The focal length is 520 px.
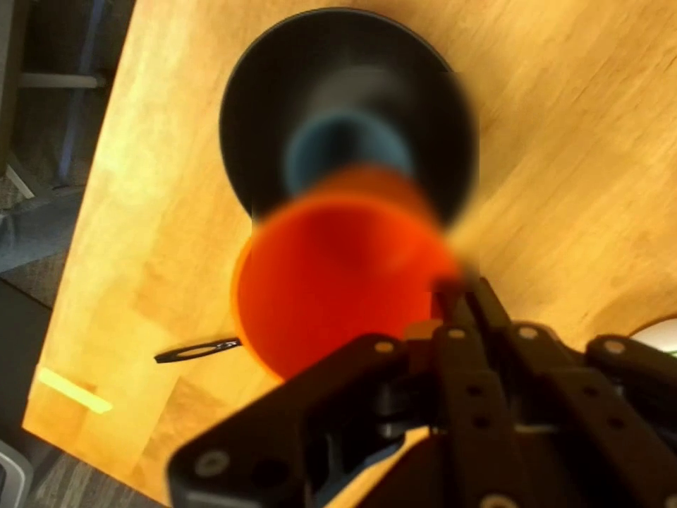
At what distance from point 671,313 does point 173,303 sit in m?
0.44

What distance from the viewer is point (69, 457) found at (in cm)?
201.4

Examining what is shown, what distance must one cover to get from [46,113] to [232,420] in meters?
1.47

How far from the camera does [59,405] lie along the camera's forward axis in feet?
2.09

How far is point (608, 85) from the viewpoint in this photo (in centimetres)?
33.5

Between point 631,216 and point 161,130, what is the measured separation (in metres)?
0.37

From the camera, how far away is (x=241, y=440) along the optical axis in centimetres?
9.1

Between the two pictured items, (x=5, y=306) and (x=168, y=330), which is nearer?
(x=168, y=330)

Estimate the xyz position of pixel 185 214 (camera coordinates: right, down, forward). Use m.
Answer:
(-0.136, -0.035, 0.468)

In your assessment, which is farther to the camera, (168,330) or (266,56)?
(168,330)

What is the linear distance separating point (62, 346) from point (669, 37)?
0.63 meters

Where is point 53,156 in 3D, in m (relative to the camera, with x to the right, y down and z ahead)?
(-0.739, -0.253, 1.391)

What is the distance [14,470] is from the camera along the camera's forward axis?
128.4 centimetres

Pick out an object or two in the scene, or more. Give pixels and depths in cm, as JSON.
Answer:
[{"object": "bowl", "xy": [240, 134], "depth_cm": 36.0}, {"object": "black fork", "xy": [194, 351], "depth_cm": 54.1}, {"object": "dark blue cup", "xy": [305, 156], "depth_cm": 34.4}]

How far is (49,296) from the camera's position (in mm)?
1643

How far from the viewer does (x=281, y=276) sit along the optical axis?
202 millimetres

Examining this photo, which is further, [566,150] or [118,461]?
[118,461]

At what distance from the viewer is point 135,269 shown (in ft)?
1.68
